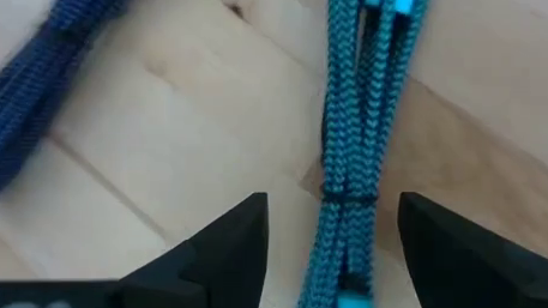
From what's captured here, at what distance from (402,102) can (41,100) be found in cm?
11.6

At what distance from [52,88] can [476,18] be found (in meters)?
0.135

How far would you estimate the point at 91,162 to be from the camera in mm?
144

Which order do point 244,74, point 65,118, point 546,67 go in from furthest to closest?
point 65,118 → point 244,74 → point 546,67

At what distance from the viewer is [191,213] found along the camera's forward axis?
0.133 meters

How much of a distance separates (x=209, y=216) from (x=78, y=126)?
0.060m

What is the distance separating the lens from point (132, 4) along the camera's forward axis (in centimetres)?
13.7

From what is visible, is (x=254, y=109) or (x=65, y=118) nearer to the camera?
(x=254, y=109)

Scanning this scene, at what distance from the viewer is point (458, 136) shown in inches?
4.23

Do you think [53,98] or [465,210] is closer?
[465,210]

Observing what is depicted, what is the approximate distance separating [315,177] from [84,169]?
0.085 meters

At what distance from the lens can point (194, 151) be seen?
132 mm

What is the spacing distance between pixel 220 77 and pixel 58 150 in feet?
0.227

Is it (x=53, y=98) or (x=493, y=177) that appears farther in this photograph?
(x=53, y=98)

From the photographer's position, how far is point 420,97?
0.110 m

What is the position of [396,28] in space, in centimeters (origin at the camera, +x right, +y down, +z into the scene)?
(3.4, -3.5, 10.3)

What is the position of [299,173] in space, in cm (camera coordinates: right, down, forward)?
(0.8, 0.6, 12.2)

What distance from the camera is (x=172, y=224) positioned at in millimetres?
136

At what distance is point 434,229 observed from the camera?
0.081 m

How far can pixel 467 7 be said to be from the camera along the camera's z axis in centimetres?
10.5

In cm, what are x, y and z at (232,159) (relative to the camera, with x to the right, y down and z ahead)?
(-1.3, 0.2, 12.8)

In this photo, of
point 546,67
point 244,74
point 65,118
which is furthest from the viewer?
point 65,118

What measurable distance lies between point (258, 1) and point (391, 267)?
0.092 meters
